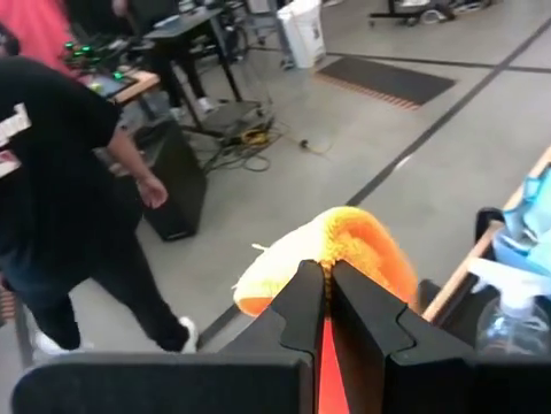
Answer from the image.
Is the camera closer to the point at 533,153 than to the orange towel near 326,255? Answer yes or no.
No

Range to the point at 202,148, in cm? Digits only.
327.0

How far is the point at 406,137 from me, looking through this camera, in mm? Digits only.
2566

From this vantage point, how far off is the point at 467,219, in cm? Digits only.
186.2

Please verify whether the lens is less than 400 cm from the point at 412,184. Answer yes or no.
Yes

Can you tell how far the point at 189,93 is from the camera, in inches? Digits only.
136.5

